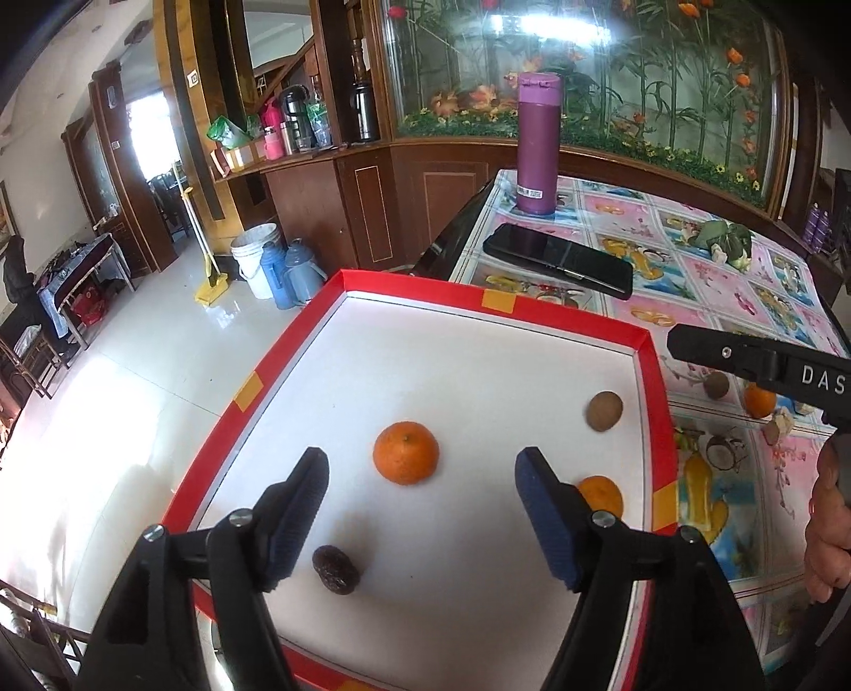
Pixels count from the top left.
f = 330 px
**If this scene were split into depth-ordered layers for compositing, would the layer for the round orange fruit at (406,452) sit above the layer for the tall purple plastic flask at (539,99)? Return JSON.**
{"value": "yes"}

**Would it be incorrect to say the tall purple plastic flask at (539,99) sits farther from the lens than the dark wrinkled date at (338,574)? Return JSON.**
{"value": "no"}

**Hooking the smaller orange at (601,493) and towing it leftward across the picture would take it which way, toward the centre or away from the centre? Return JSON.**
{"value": "toward the centre"}

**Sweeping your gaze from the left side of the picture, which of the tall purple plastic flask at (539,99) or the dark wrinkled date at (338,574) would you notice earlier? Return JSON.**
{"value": "the dark wrinkled date"}

